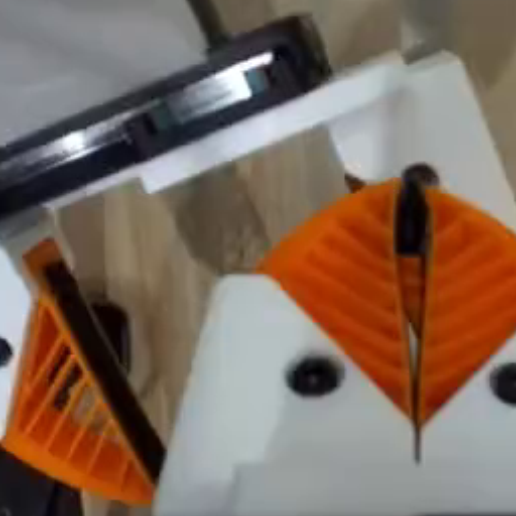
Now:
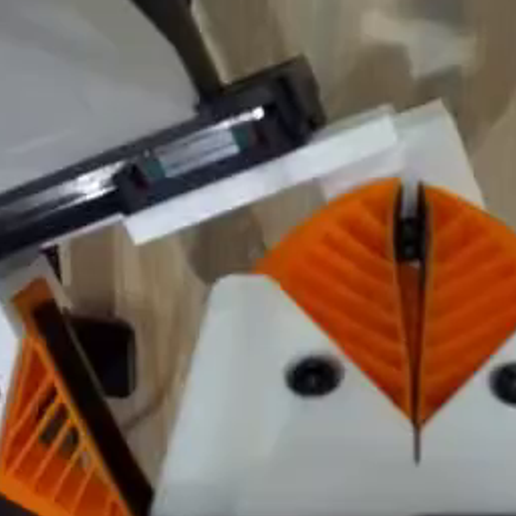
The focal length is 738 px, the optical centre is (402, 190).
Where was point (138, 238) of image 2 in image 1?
[151, 189]
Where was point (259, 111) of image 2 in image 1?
[269, 56]
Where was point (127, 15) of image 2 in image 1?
out of view
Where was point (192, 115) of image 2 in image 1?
[203, 60]
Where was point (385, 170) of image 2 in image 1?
[393, 121]
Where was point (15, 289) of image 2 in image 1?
[26, 246]
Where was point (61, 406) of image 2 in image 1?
[74, 366]
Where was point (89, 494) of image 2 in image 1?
[104, 456]
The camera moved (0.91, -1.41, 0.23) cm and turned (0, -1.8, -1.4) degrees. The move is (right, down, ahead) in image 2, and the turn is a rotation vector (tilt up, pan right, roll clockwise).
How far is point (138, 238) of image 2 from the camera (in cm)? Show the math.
In image 1: (151, 189)
Lens distortion: small
Corrected for the turn = (151, 189) rotated by (0, 1.8, 1.4) degrees = (177, 183)
Shift in y = 183 - 238 = -55 px
Pixels from centre = 183 - 190 = -7 px
Depth = (focal length · move down - pixels from centre · move ahead) / shift = (738 · (-1.41) - (-7) · 0.23) / (-55) = (-1040.58 - (-1.61)) / (-55) = -1038.97 / (-55) = 18.9 cm
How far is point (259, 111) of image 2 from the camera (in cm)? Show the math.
In image 1: (269, 56)
Lens distortion: small
Corrected for the turn = (269, 56) rotated by (0, 1.8, 1.4) degrees = (296, 54)
Shift in y = 54 - 111 = -57 px
Pixels from centre = 54 - 190 = -136 px
Depth = (focal length · move down - pixels from centre · move ahead) / shift = (738 · (-1.41) - (-136) · 0.23) / (-57) = (-1040.58 - (-31.28)) / (-57) = -1009.3 / (-57) = 17.7 cm
